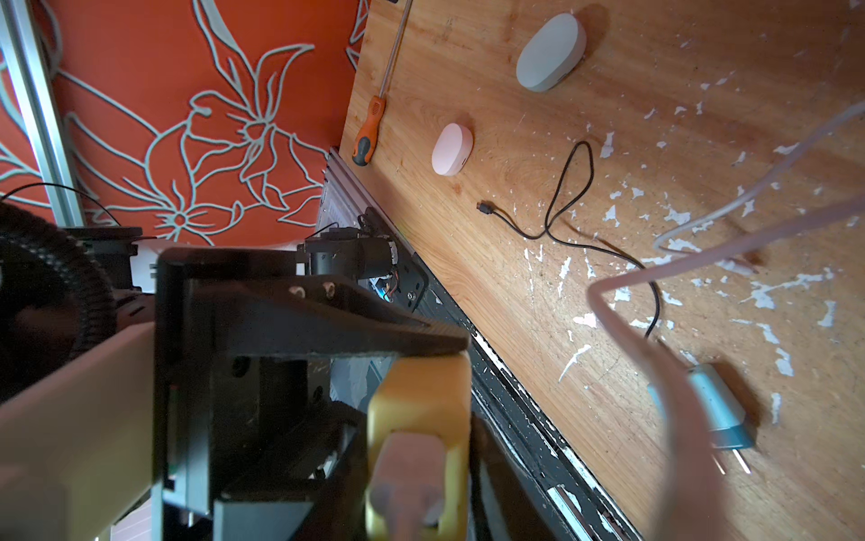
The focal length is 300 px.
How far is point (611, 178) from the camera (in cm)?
25.9
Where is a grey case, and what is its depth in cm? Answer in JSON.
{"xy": [550, 50], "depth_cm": 26.9}
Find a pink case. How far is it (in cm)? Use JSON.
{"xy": [451, 149], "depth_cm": 36.6}
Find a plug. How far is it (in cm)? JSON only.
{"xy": [411, 483], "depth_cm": 6.4}
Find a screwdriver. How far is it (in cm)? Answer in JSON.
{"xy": [375, 122], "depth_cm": 51.3}
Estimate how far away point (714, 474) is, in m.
0.21
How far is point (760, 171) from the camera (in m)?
0.19
